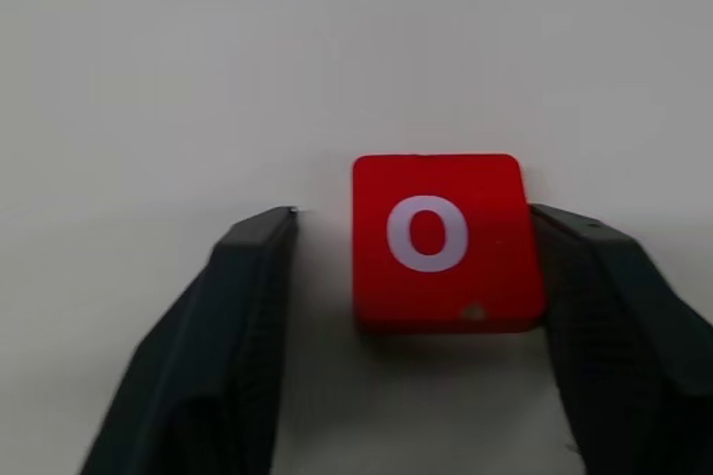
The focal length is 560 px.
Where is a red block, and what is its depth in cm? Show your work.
Position in the image: (442, 236)
Edge pixels: (353, 243), (533, 243)
Apparent size = 533 - 353 = 180 px
Physical size ≈ 3.0 cm
Distance = focal length · physical size / apparent size = 560 · 3.0 / 180 = 9.3 cm
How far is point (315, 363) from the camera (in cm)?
9.7
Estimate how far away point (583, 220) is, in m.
0.09
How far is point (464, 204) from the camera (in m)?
0.10
